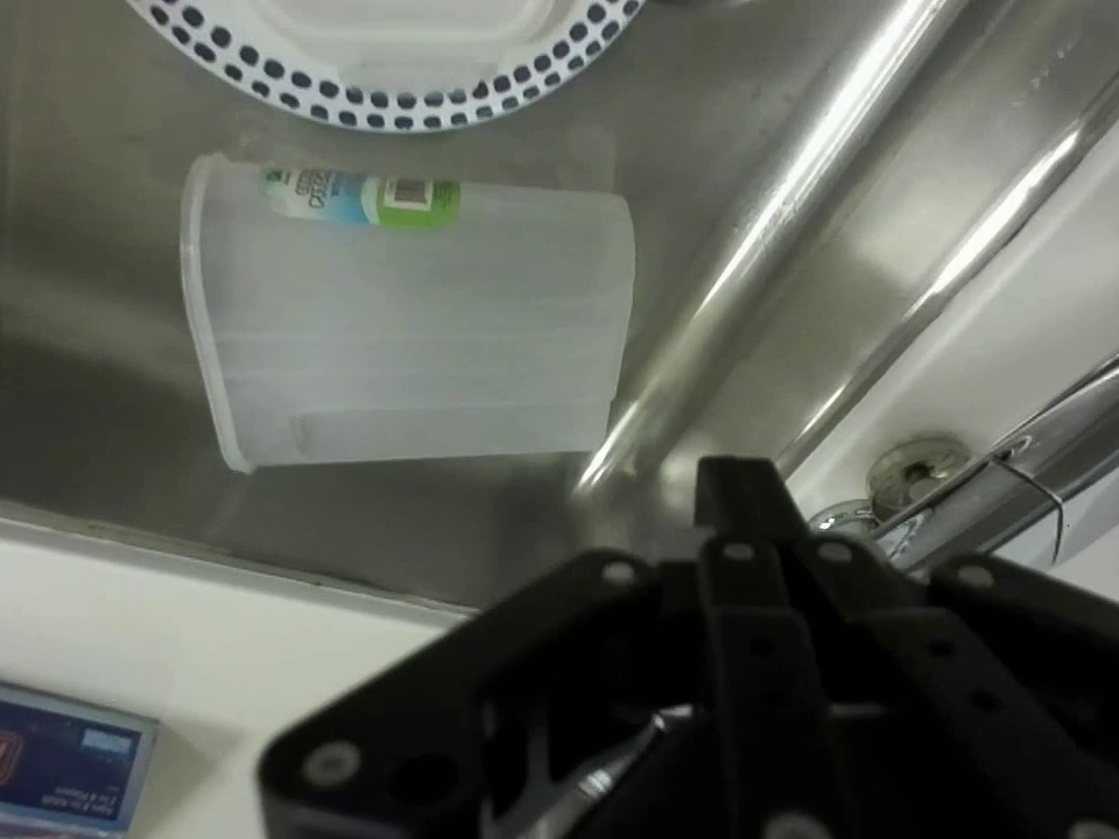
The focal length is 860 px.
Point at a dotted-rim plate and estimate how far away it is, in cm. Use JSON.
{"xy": [386, 112], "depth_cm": 40.8}
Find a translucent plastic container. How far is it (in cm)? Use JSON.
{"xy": [422, 331], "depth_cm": 41.7}
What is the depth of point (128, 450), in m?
0.49
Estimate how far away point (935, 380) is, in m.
0.37
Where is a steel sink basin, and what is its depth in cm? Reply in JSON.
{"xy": [478, 520], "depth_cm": 54.0}
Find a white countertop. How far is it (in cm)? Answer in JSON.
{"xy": [293, 677], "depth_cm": 50.2}
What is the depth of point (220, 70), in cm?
38.4
